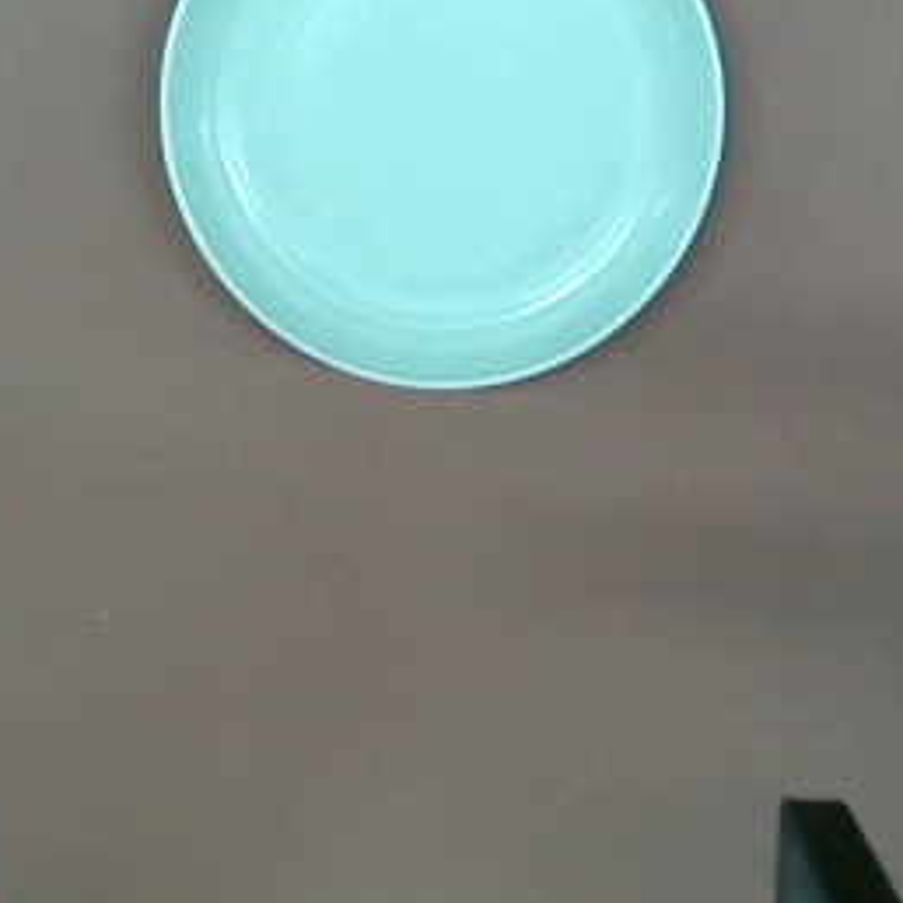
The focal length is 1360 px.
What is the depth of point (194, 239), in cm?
51.7
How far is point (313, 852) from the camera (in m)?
0.586
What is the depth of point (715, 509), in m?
0.542
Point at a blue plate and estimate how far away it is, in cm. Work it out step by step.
Pixel: (446, 64)
Endpoints: (162, 106), (722, 106)
Size in the image = 722 − 162 = 560 px
Real size ≈ 19.8 cm
Distance = focal length × real size / size in the image = 1360 × 19.8 / 560 = 48.1 cm
